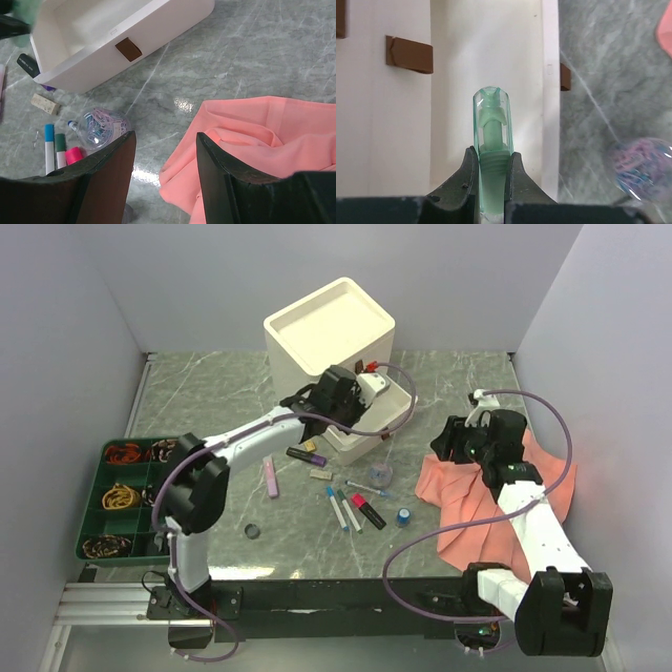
Quick one: lateral offset from the jaws to the green highlighter at 492,117?
left 0.3 centimeters
Report the depth value at the green highlighter at 492,117.
13.8 centimeters
